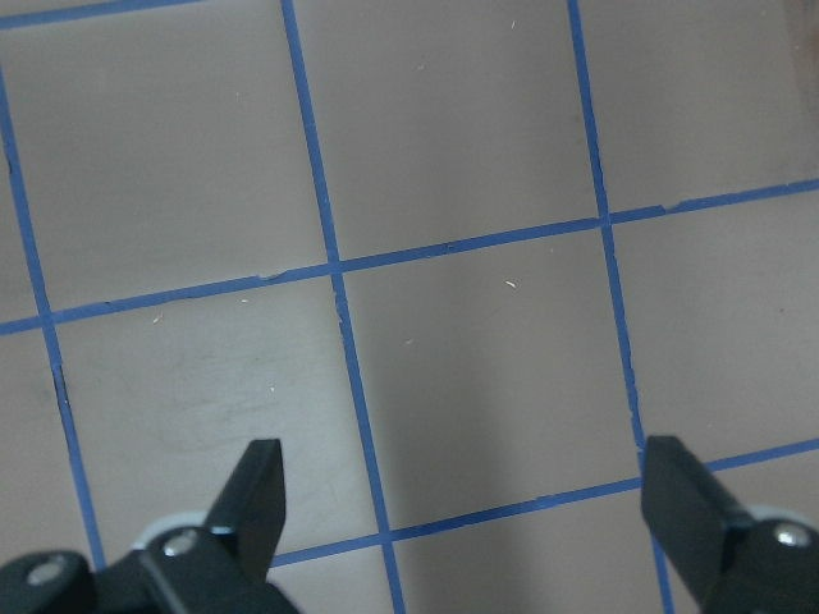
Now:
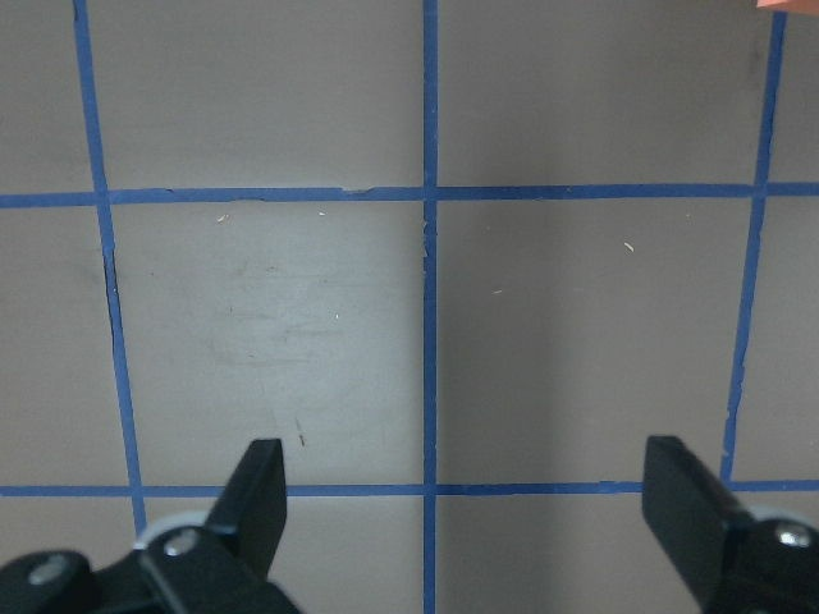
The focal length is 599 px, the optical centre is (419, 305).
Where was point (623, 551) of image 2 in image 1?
hidden
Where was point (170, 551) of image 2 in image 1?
on the gripper
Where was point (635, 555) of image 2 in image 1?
hidden
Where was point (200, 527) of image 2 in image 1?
on the gripper
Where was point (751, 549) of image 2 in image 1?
on the gripper
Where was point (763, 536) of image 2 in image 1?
on the gripper
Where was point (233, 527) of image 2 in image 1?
on the gripper
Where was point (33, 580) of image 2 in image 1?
on the gripper
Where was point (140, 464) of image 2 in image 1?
hidden
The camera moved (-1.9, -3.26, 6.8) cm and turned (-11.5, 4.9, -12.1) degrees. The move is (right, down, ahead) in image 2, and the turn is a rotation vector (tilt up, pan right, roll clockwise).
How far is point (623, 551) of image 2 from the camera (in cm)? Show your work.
In image 1: hidden, so can't triangulate
Depth: about 49.6 cm
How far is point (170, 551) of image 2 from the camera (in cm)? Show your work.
In image 1: it moves with the camera, so can't triangulate
Depth: about 9.6 cm
